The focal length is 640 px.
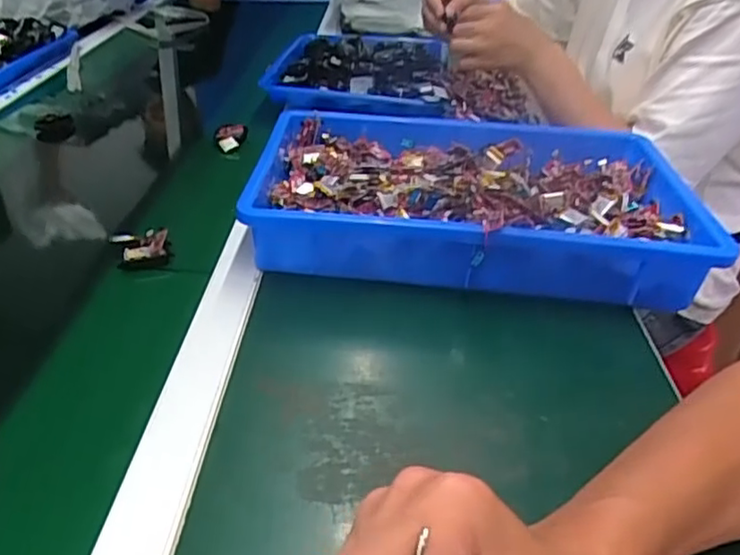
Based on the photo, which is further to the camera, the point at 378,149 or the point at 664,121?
the point at 664,121

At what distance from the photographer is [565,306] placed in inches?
20.90

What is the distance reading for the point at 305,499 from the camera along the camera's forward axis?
352 millimetres

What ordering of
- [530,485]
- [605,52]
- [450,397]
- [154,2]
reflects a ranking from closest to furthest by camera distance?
[530,485] < [450,397] < [605,52] < [154,2]

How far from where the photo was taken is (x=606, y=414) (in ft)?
1.460

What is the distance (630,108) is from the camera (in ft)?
2.737

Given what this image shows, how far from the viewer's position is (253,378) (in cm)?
43.4

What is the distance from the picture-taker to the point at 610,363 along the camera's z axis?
0.494 metres

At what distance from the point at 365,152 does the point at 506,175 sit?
15.6 centimetres

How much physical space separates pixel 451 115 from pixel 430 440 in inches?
21.03

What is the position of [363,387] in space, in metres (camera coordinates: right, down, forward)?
(-0.005, 0.074, 0.434)

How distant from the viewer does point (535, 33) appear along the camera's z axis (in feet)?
2.761

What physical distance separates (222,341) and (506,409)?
0.669ft

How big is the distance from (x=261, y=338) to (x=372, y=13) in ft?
3.250

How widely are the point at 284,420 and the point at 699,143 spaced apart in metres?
0.606

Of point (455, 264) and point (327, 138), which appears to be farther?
point (327, 138)

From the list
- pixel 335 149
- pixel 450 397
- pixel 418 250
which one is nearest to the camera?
pixel 450 397

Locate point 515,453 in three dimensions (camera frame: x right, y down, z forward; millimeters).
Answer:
(85, 106, 399)

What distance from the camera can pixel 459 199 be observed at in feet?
1.784

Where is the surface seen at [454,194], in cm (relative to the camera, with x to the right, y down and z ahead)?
(6.6, -6.7, 54.3)

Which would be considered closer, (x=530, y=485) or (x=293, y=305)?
(x=530, y=485)

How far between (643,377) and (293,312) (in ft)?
0.843

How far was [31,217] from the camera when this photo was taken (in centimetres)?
150.6
